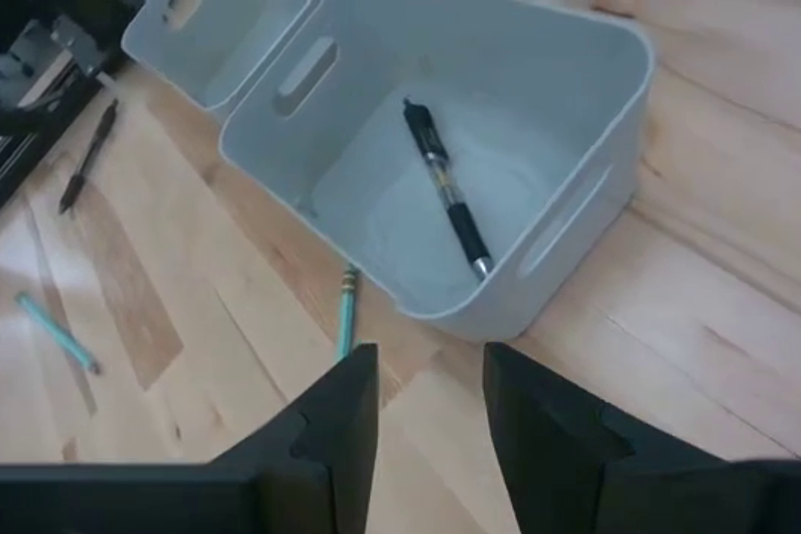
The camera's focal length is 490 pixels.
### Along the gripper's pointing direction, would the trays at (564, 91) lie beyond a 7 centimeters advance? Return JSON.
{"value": true}

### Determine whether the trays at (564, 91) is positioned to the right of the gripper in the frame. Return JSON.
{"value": true}

